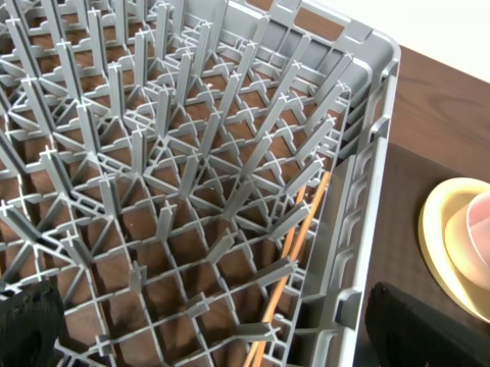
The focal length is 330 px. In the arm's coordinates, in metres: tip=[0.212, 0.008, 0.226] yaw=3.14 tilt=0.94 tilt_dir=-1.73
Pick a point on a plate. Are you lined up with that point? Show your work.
Plate: pixel (448, 254)
Spot straight below the gripper: (156, 332)
Gap right in the image ~ 0.328 m
Gap up in the image ~ 0.087 m
Image right, in the arm's axes = (cos(yaw), sin(yaw)) = (cos(3.14), sin(3.14)) = (-1.000, 0.002)
Image up, in the arm's axes = (-sin(yaw), cos(yaw)) = (-0.002, -1.000)
Move = gap right * image right + gap up * image up = 0.328 * (-1.000, 0.002) + 0.087 * (-0.002, -1.000) = (-0.328, -0.086) m
Goal = tip + move = (0.212, 0.008) + (-0.328, -0.086) = (-0.116, -0.078) m
Distance to move = sqrt((-0.328)**2 + (-0.086)**2) = 0.339 m
Lined up (within 0.02 m)? 0.339 >= 0.02, so no
